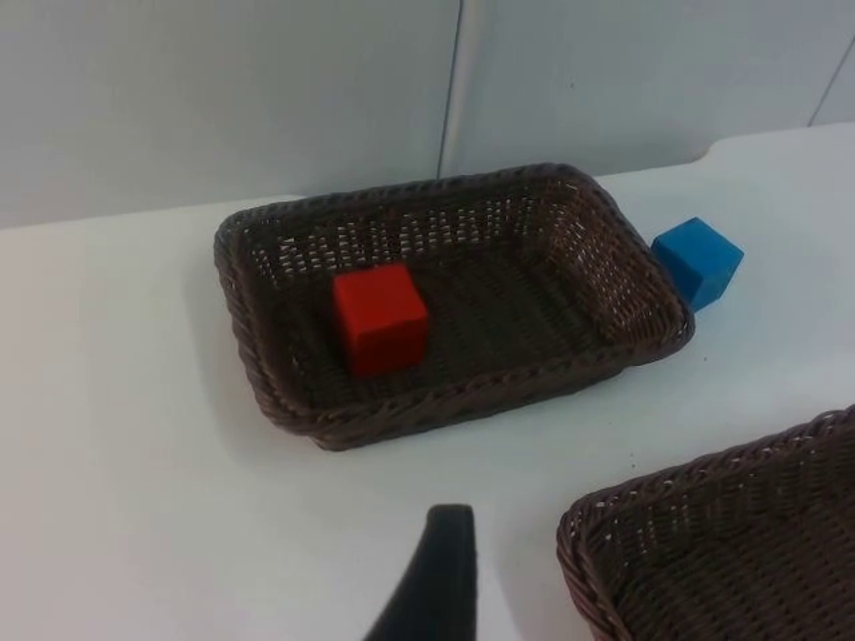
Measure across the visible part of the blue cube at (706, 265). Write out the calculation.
True size ≈ 6.1 cm
Opposite edges: (680, 225), (723, 290)
Apparent size = √((723 - 680)² + (290 - 225)²) = 78 px
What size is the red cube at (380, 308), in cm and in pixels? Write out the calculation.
True size ≈ 6.8 cm
Opposite edges: (372, 269), (393, 368)
Apparent size = √((393 - 372)² + (368 - 269)²) = 101 px
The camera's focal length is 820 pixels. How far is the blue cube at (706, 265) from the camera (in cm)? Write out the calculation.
Depth = focal length · true size / apparent size = 820 · 6.1 / 78 = 64.1 cm
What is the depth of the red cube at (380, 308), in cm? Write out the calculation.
Depth = focal length · true size / apparent size = 820 · 6.8 / 101 = 55.2 cm
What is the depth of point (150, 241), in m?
0.637
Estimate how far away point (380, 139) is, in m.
0.676
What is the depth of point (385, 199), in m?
0.590
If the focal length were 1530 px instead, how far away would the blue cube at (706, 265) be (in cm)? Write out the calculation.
Depth = focal length · true size / apparent size = 1530 · 6.1 / 78 = 119.7 cm
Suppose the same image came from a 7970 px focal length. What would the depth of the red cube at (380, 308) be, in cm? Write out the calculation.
Depth = focal length · true size / apparent size = 7970 · 6.8 / 101 = 536.6 cm
